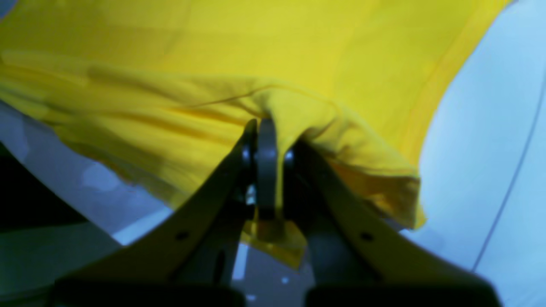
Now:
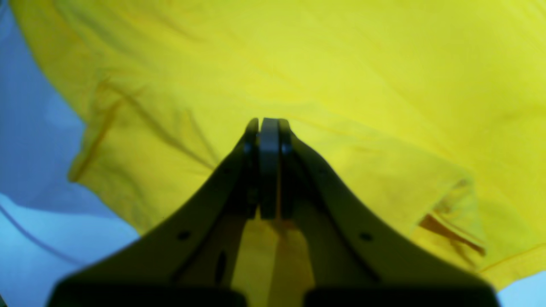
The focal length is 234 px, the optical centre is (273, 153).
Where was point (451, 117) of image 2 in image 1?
out of view
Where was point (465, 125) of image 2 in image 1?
out of view
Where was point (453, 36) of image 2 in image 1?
out of view
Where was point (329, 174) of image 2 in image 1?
on the gripper
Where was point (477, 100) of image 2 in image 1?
out of view
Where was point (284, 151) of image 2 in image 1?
on the gripper
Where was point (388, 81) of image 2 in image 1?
out of view
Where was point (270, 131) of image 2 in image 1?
on the gripper
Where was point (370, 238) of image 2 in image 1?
on the gripper
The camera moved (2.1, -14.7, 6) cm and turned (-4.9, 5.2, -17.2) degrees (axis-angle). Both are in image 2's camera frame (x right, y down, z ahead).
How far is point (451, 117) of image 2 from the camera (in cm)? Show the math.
Same point in image 1: out of view, so can't triangulate
Depth by eye: about 14.6 cm
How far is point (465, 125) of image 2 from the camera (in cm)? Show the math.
Same point in image 1: out of view, so can't triangulate
Depth by eye: about 14.5 cm
